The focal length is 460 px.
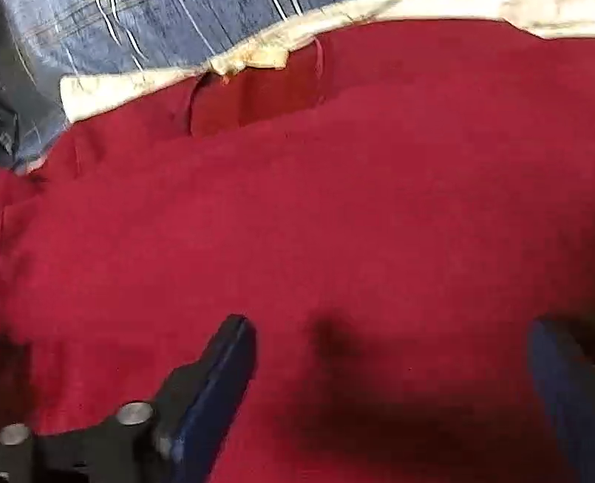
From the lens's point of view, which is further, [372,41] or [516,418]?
[372,41]

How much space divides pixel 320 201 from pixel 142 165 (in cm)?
14.0

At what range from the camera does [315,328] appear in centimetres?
16.0

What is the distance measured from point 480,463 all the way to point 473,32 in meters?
0.212

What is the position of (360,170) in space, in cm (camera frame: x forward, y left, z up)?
(17.9, -2.5, 2.8)

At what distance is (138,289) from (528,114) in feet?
0.611

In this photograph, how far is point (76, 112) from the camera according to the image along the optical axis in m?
0.374

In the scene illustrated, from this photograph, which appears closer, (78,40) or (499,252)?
(499,252)

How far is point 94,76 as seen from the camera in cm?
36.4

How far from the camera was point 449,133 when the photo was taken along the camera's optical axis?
16.8cm

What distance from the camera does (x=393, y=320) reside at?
0.147m

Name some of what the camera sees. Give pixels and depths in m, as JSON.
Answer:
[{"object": "dark red garment", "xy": [349, 211], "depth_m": 0.172}]

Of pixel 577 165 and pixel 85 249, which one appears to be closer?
pixel 577 165

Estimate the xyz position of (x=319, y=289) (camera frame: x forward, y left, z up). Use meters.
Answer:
(0.163, -0.008, -0.017)

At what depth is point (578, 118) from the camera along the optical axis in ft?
0.483

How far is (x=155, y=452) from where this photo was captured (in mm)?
77

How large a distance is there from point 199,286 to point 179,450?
0.384 feet

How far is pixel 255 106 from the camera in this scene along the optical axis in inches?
10.31
